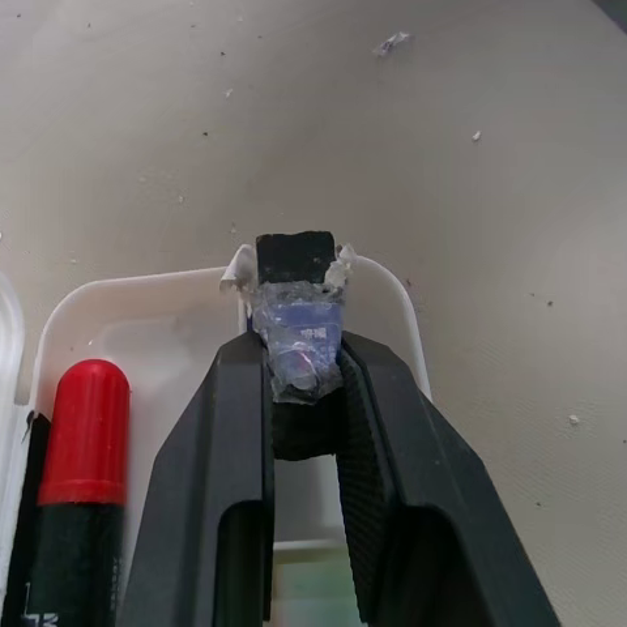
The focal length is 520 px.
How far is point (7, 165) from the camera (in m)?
0.17
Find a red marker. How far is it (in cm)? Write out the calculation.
Location: (75, 574)
Edges: (40, 489), (124, 500)
Apparent span = sqrt((124 - 40)^2 + (500 - 489)^2) = 85 px
True span ≈ 1.7 cm
Depth = focal length * true span / apparent span = 520 * 1.7 / 85 = 10.4 cm
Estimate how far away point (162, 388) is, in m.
0.12
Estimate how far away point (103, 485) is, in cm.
10.4
